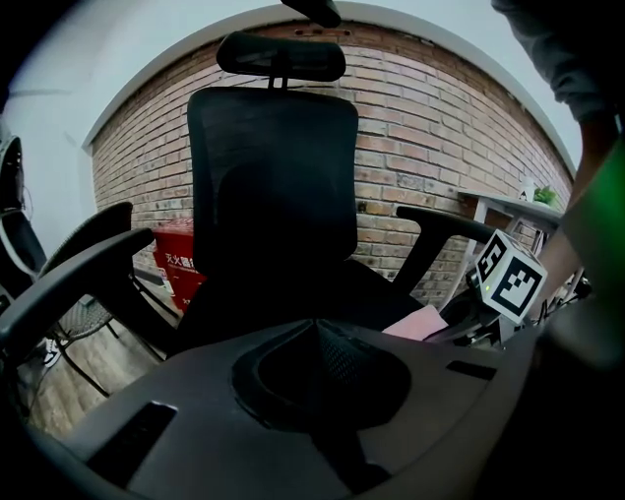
Prompt: Is there a red box in this image?
Response: Yes.

Prompt: What is the direct line distance between pixel x=286, y=153 and pixel x=185, y=300 in inches?
Response: 31.9in.

Prompt: Point to any backrest, then give the depth in inches.
Response: x=271, y=166, 13.8in

Prompt: I want to know how far pixel x=378, y=187 is from the camera. I need it in inches.
Response: 20.0in.

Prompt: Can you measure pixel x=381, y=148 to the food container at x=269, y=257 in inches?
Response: Not visible.

